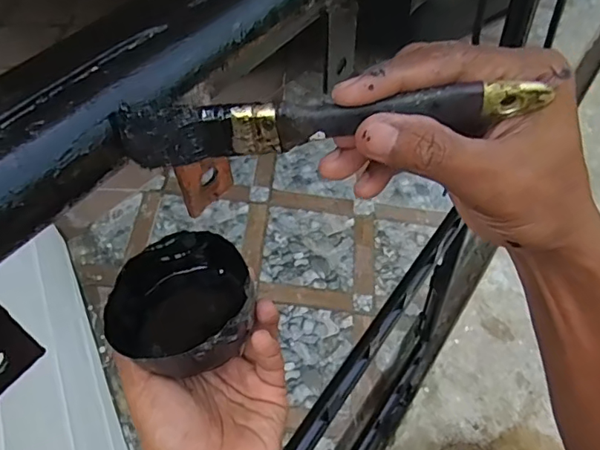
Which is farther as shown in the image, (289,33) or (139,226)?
(139,226)

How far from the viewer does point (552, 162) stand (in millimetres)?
208

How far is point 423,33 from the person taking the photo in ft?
5.46

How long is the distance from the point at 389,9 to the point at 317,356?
1140 millimetres

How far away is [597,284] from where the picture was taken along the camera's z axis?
241 millimetres

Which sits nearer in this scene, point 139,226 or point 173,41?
point 173,41

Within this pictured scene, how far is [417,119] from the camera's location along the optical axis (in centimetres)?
19.9

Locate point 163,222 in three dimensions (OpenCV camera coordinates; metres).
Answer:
(-0.468, -0.009, 1.737)

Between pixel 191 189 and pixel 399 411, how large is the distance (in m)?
1.40

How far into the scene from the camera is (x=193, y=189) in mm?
273

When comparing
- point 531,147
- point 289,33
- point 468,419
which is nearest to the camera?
point 531,147

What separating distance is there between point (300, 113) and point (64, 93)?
101 millimetres

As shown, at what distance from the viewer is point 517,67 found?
0.20m

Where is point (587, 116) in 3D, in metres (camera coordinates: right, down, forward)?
(1.262, -0.474, 2.216)

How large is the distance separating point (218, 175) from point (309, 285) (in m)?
1.38

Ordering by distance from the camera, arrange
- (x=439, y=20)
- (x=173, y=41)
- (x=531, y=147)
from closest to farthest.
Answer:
1. (x=531, y=147)
2. (x=173, y=41)
3. (x=439, y=20)

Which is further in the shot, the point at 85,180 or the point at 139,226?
the point at 139,226

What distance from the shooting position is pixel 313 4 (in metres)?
0.30

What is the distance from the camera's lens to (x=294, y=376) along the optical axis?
148.7cm

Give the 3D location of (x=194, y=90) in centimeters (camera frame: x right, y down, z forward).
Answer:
(-5.1, -6.4, 24.2)

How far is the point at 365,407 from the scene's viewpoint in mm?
1476

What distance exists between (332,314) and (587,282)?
1.38m

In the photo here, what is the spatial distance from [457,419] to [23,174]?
57.96 inches
